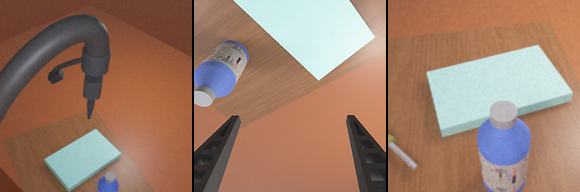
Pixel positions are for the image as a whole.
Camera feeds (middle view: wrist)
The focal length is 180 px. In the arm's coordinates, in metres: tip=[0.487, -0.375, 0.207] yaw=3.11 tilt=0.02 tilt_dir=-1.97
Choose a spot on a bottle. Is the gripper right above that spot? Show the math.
Bottle: pixel (219, 72)
Spot straight below the gripper: (300, 20)
Error right in the picture ~ -0.128 m
Error up in the picture ~ -0.057 m
Picture right, in the arm's axes = (cos(yaw), sin(yaw)) = (cos(3.11), sin(3.11)) = (-1.000, 0.032)
Picture up, in the arm's axes = (-sin(yaw), cos(yaw)) = (-0.032, -1.000)
Move = error right * picture right + error up * picture up = -0.128 * (-1.000, 0.032) + (-0.057) * (-0.032, -1.000) = (0.130, 0.053) m
Goal = tip + move = (0.487, -0.375) + (0.130, 0.053) = (0.617, -0.322) m
Length of the move = sqrt(0.130**2 + 0.053**2) = 0.140 m
Lined up (within 0.02 m)? 0.140 >= 0.02, so no
